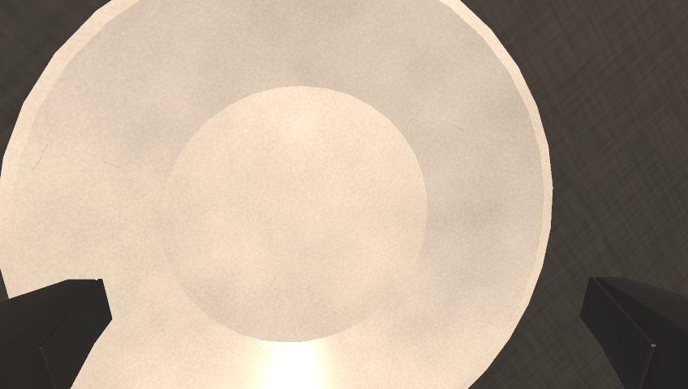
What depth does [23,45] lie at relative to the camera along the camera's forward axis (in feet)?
0.378

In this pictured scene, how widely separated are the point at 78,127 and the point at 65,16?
0.107 feet

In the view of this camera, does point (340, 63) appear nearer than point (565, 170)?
Yes

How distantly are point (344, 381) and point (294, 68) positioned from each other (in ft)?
0.330

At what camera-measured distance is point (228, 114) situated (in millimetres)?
127

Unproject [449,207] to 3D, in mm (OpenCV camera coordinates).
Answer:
(35, 4, 147)

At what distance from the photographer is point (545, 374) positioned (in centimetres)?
18.5

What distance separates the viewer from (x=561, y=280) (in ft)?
0.574

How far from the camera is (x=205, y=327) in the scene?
0.139 meters

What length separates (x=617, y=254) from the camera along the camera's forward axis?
0.585 ft

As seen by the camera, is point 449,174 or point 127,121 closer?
point 127,121

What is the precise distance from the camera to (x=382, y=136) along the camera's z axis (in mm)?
140

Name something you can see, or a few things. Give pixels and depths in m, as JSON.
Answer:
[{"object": "plate", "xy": [282, 193], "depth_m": 0.136}]

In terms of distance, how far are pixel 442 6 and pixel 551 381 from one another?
0.512 feet

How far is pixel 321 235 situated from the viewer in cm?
14.3

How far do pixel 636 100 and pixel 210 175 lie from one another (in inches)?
5.95

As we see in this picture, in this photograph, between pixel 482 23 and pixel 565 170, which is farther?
pixel 565 170

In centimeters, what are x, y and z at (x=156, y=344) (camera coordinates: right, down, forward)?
(-5.4, 4.3, 13.0)
